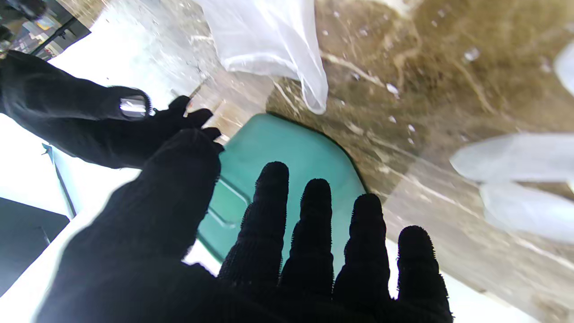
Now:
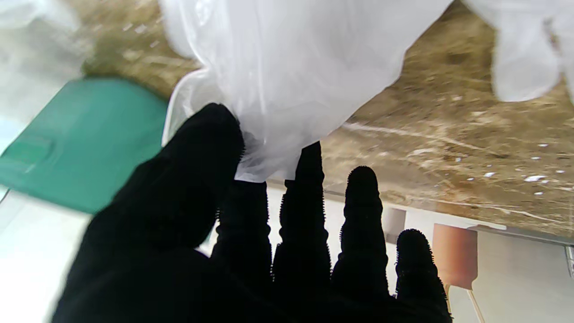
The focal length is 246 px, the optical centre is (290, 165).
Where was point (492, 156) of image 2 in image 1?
out of view
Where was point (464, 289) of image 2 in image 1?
out of view
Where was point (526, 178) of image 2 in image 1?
out of view
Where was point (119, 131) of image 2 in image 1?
hidden
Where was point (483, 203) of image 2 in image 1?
out of view
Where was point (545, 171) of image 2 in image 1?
out of view
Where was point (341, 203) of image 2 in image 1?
[474, 291]
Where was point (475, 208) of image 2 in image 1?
out of view
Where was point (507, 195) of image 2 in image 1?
out of view
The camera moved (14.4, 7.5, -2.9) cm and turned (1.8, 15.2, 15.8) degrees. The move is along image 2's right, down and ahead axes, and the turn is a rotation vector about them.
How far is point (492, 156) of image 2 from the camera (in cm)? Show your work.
Same point in image 1: out of view, so can't triangulate
Depth by eye ≈ 22.0 cm
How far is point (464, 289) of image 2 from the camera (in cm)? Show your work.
Same point in image 1: out of view, so can't triangulate
Depth by eye ≈ 40.3 cm
